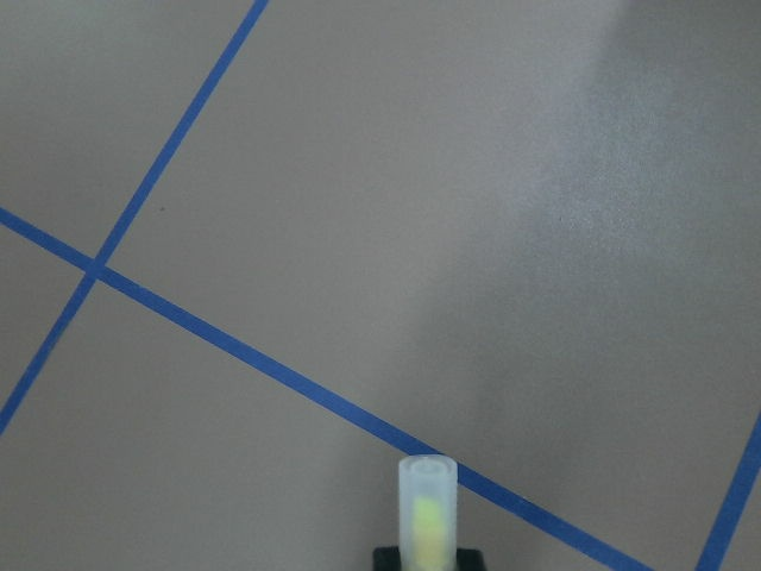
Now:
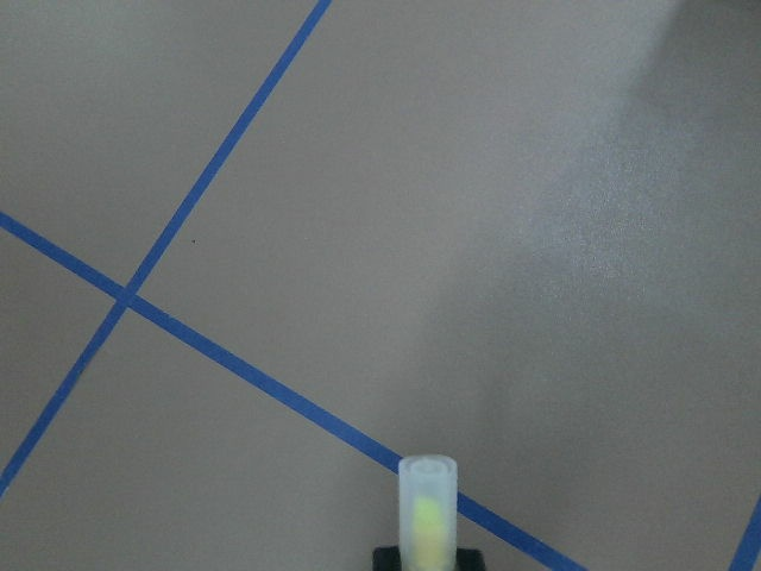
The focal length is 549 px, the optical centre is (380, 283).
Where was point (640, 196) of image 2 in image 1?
[619, 143]
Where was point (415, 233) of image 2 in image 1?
[390, 191]
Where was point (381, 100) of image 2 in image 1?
[351, 55]
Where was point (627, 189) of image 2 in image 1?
[606, 137]
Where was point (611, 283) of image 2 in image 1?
[592, 233]
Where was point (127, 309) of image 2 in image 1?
[97, 282]
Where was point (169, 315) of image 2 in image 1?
[140, 286]
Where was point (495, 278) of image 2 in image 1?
[473, 233]
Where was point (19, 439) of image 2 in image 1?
out of view
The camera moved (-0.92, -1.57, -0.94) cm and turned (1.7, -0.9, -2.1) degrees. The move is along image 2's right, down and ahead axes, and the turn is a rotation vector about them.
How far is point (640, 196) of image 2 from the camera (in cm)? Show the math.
Match in image 1: (619, 143)
Lens distortion: small
Corrected for the turn = (619, 143) rotated by (-1.7, 0.9, 2.1) degrees = (632, 168)
Disparity in y = 168 - 196 = -28 px
Pixels from centre = 168 - 283 = -115 px
Depth = (focal length · move down - pixels from centre · move ahead) / disparity = (549 · (-1.57) - (-115) · (-0.94)) / (-28) = (-861.93 - 108.1) / (-28) = -970.03 / (-28) = 34.6 cm
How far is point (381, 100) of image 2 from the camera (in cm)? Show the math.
Match in image 1: (351, 55)
Lens distortion: small
Corrected for the turn = (351, 55) rotated by (-1.7, 0.9, 2.1) degrees = (368, 73)
Disparity in y = 73 - 100 = -27 px
Pixels from centre = 73 - 283 = -210 px
Depth = (focal length · move down - pixels from centre · move ahead) / disparity = (549 · (-1.57) - (-210) · (-0.94)) / (-27) = (-861.93 - 197.4) / (-27) = -1059.33 / (-27) = 39.2 cm
